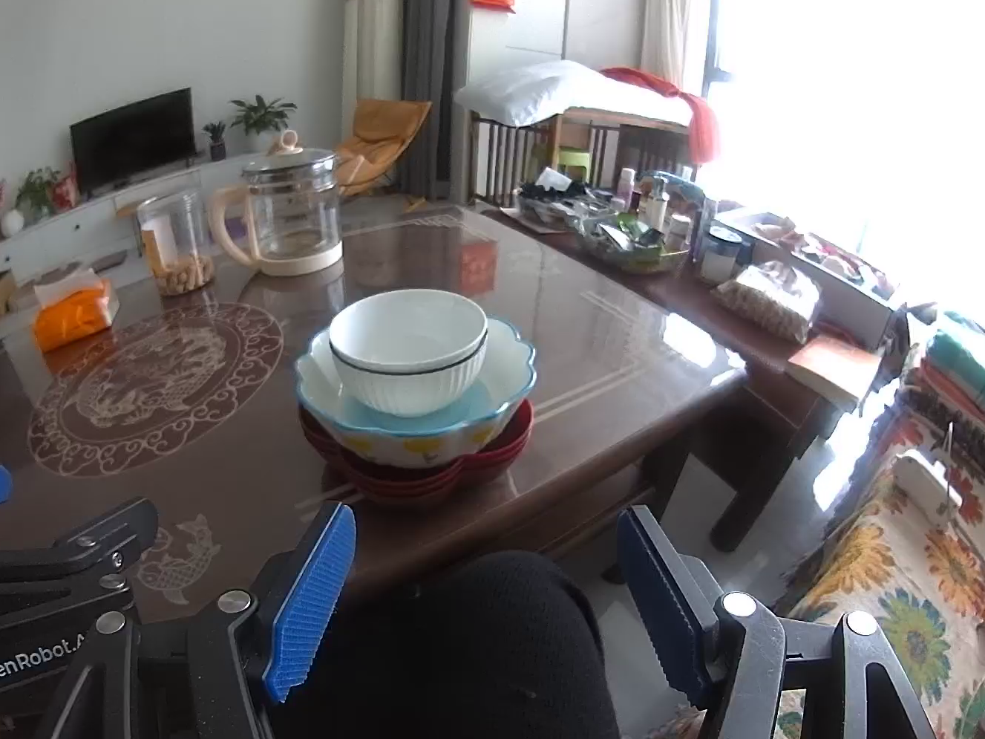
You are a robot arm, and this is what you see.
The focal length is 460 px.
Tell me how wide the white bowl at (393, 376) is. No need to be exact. 100 millimetres
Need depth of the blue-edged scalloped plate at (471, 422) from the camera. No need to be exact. 276 millimetres
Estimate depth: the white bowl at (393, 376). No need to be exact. 280 millimetres
